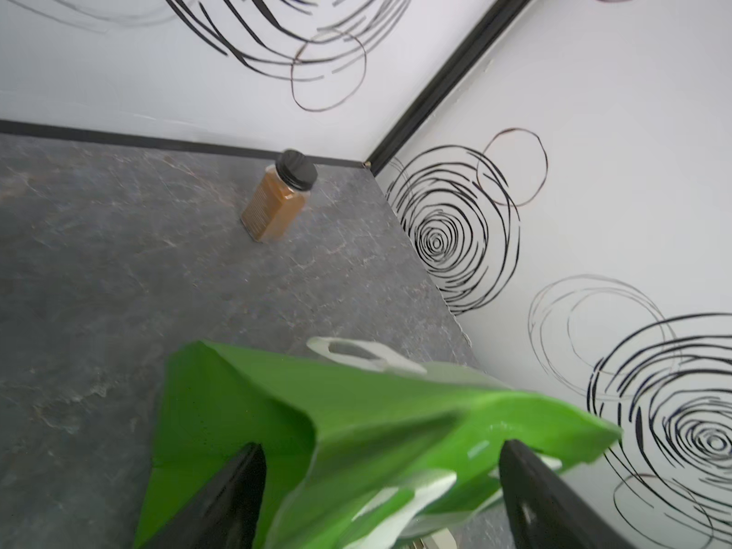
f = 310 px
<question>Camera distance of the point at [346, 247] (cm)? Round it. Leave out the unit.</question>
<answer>48</answer>
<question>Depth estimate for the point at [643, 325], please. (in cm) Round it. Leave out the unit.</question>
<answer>44</answer>
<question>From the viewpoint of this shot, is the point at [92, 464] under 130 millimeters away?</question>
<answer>no</answer>
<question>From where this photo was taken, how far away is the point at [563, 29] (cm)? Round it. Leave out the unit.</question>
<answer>45</answer>
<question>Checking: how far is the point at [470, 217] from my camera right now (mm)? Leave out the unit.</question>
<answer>586</answer>
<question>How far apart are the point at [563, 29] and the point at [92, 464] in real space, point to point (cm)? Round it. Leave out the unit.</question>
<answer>71</answer>
